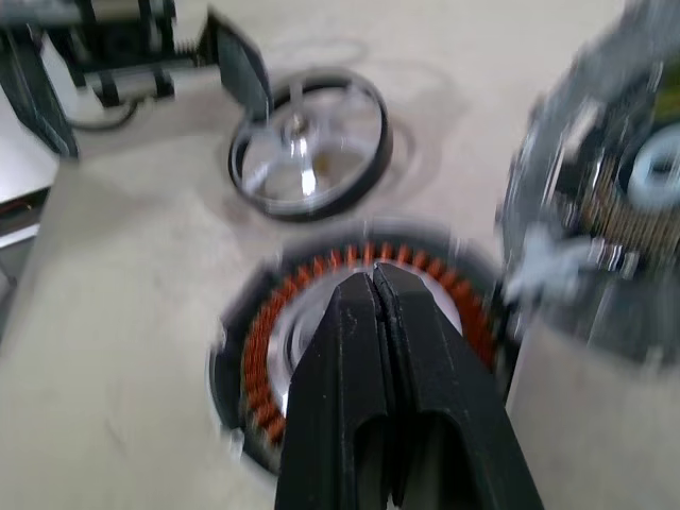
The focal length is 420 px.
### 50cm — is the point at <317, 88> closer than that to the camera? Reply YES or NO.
YES

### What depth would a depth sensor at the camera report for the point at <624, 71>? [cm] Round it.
11

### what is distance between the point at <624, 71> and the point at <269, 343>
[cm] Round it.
13

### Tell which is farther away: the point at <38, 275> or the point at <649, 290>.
point at <38, 275>

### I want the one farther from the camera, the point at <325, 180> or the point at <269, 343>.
point at <325, 180>

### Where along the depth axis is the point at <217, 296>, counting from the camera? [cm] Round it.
19

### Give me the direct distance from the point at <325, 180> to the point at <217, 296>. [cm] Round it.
8

